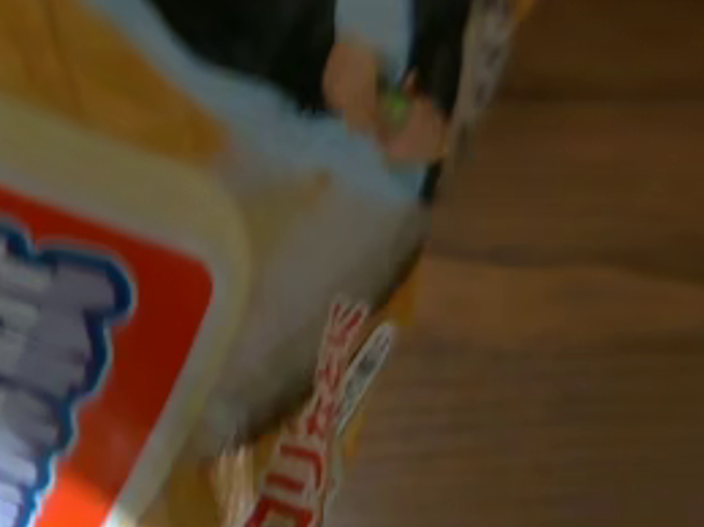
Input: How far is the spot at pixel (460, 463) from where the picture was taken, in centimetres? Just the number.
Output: 18.0
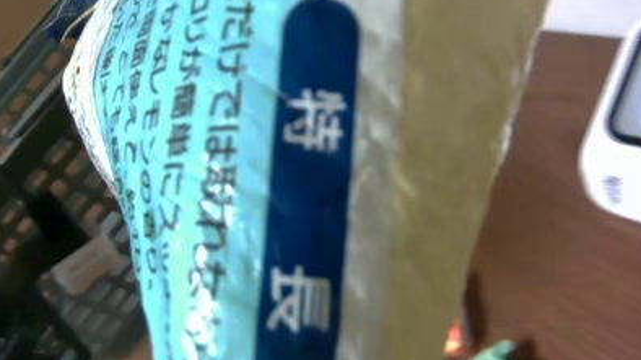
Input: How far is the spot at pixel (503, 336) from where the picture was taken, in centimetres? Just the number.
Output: 39.9
